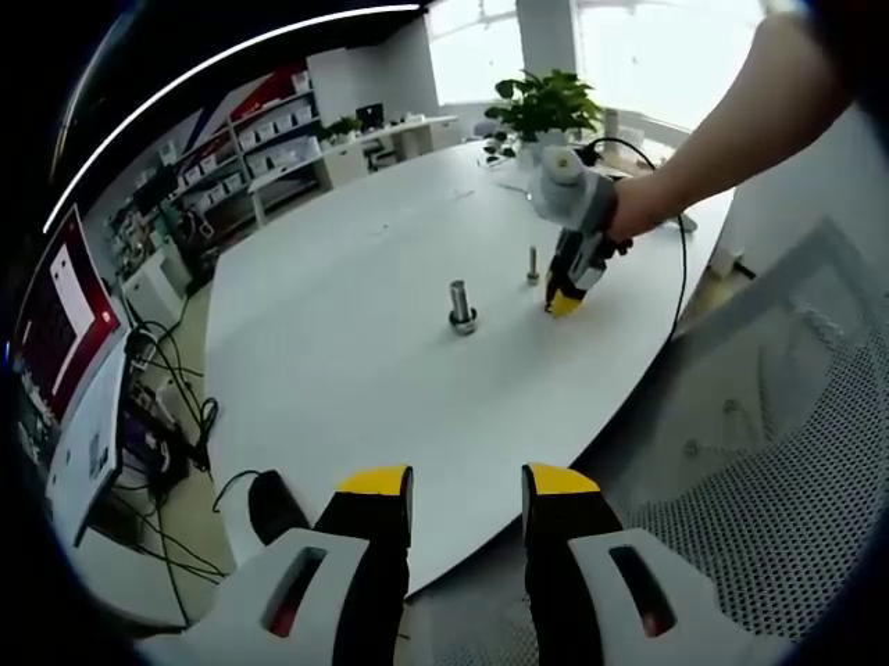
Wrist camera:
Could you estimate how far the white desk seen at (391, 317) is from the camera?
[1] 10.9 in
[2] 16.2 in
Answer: 2
